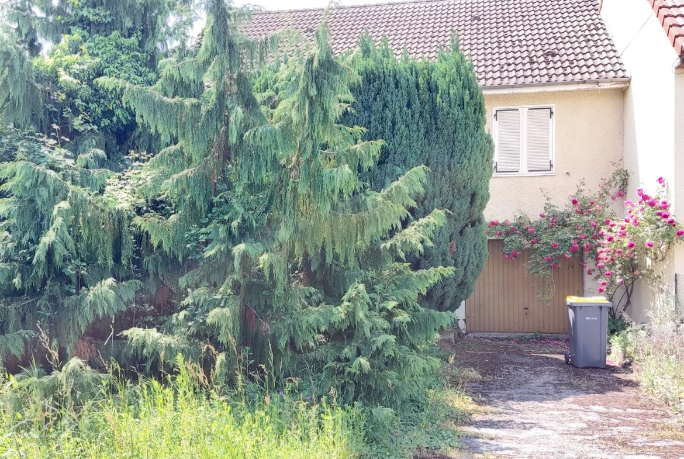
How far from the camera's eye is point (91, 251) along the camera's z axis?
5.91 m

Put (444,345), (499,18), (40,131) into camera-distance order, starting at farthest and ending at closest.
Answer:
(499,18) > (444,345) > (40,131)

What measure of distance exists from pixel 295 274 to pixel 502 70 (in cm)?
750

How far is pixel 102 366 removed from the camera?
18.7 ft

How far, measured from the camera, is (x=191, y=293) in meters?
5.52

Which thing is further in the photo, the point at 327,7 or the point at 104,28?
the point at 104,28

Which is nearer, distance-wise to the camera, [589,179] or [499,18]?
[589,179]

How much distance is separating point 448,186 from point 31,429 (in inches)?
242

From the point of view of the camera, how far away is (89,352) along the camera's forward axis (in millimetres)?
5645

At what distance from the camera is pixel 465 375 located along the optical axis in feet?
26.4

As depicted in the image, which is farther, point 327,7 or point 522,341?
point 522,341

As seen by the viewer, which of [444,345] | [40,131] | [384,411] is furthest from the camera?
[444,345]

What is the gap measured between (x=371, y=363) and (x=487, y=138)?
15.7 feet

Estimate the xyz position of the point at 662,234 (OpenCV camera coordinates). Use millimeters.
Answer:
(4833, 79, 8938)

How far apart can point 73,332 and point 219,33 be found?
3.16 meters

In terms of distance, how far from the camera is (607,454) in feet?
17.5

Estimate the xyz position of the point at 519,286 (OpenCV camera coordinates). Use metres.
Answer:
(3.64, 1.18, 12.17)

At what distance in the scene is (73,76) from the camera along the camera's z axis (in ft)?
26.4

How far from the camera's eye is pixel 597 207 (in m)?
10.9

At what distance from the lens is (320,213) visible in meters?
5.51

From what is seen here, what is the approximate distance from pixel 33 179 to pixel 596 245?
9177 millimetres

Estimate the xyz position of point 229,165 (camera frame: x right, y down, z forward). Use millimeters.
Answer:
(-1156, -654, 6090)

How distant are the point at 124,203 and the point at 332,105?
230 centimetres
